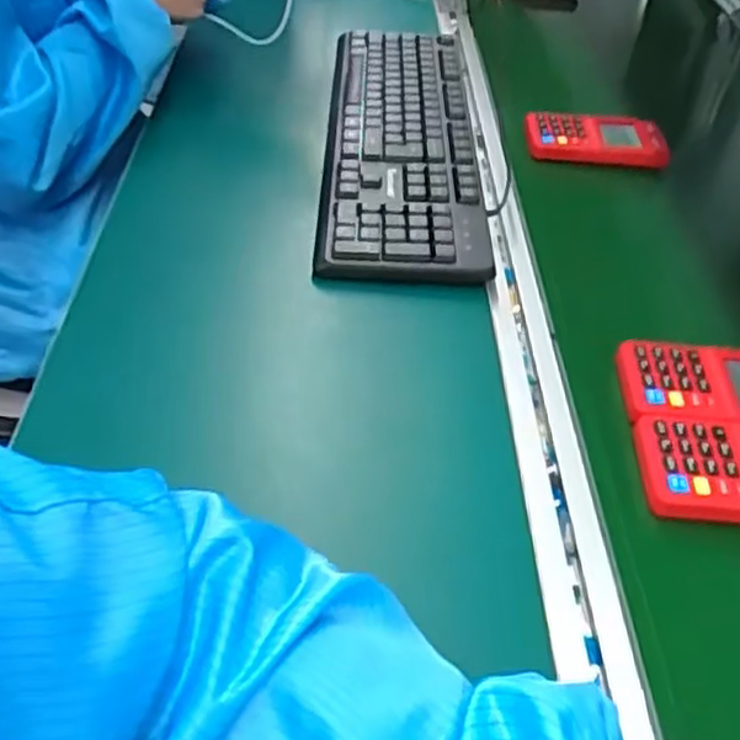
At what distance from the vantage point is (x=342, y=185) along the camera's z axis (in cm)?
70.4

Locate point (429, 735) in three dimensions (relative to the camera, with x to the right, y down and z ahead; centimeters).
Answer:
(2.3, 13.4, 32.8)

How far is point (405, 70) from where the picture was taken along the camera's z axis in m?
0.869

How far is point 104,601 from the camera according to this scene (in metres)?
0.293

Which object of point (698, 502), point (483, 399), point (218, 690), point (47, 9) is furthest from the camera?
point (47, 9)

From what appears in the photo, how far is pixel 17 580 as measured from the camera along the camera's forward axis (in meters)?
0.273

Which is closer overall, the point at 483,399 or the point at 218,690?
the point at 218,690

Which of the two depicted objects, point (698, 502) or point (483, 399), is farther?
point (483, 399)

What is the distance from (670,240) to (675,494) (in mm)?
1329

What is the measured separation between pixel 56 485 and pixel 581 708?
0.211m

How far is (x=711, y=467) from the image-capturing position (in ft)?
1.680

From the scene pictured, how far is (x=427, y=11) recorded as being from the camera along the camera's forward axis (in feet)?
3.488

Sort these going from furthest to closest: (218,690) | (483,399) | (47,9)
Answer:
(47,9), (483,399), (218,690)

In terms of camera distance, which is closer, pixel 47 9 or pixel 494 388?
pixel 494 388

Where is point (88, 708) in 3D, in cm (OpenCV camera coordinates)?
(-8.9, 10.6, 28.8)

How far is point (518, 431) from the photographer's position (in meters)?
0.554

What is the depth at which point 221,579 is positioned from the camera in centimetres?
33.9

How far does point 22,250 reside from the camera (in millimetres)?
801

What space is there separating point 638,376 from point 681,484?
92mm

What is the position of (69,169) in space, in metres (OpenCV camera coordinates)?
(-0.273, -0.184, 0.755)

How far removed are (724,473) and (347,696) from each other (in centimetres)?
29.2

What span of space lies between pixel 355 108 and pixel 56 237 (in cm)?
31.3

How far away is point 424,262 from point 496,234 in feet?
0.346
